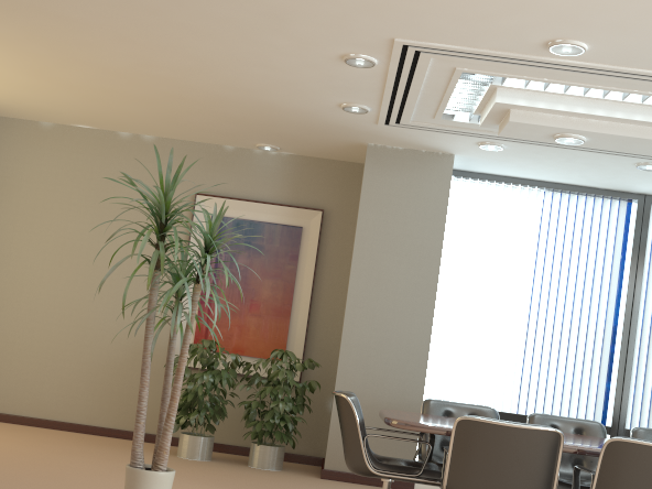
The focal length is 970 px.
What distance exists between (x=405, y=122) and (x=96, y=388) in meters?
4.13

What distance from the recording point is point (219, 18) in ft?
19.7

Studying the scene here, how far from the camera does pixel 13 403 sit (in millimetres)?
9539

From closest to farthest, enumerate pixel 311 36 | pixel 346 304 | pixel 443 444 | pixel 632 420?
pixel 311 36 < pixel 443 444 < pixel 346 304 < pixel 632 420

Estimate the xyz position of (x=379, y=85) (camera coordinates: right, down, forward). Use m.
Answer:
(0.38, -1.13, 6.98)

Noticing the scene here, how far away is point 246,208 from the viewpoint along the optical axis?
971cm

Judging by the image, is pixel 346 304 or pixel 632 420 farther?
pixel 632 420

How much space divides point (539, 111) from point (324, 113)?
195cm

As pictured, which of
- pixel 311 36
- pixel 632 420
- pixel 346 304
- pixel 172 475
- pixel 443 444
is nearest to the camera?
pixel 172 475

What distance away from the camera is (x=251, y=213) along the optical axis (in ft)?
31.9

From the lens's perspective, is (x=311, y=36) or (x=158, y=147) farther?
(x=158, y=147)

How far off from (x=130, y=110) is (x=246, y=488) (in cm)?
360

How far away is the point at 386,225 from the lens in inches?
346

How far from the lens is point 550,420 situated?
7.88 meters

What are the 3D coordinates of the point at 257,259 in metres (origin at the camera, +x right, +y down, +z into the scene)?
(-0.68, 0.15, 9.65)

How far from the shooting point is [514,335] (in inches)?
371

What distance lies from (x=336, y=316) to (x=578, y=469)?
12.5 ft

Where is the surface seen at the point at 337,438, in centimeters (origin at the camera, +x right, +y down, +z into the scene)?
(10, 173, 857)

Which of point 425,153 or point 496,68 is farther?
point 425,153

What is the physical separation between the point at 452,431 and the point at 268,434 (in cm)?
314

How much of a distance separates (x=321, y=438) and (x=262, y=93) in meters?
3.64

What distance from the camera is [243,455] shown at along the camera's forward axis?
9.45 metres

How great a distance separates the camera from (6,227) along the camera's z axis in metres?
9.74
